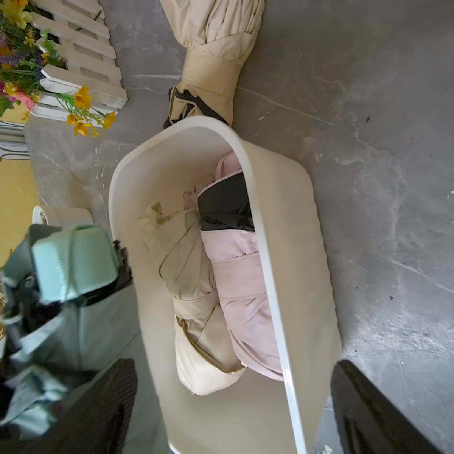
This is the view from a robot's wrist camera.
Query: fingertips to the right of the beige umbrella seen at column 191, row 283?
Result: yes
Query: Is the pink umbrella seen at column 242, row 283 situated farther than 7 inches from the tips of the gripper's fingers, straight-line?
Result: no
Query: Would the gripper's fingertips be short of the beige umbrella seen at column 191, row 283 after a 7 inches push forward?
Result: no
